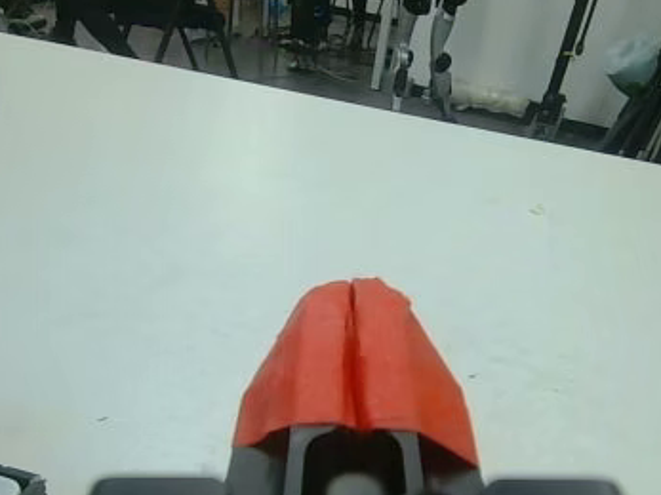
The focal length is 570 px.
**Question:** Do you think point (309, 155) or point (522, 107) is closer to the camera?
**Answer:** Point (309, 155)

**Question:** Between point (522, 107) and point (42, 98), how far is it (cm)?
**Answer:** Approx. 318 cm

**Question:** Looking at this photo, what's the depth of point (400, 90) (cm)?
**Answer:** Approx. 318 cm

**Question:** What's the depth to point (42, 98) (cm)?
**Answer:** Approx. 53 cm

**Question:** I need to know which is nearer the camera, point (326, 27) or point (195, 343).
**Answer:** Point (195, 343)

**Question:** How far into the scene is point (608, 12), counting from the camera (cm)?
**Answer:** Approx. 306 cm

**Question:** What's the as-the-crow-flies distance from point (608, 12) to point (326, 27) (cm)?
**Answer:** Approx. 169 cm

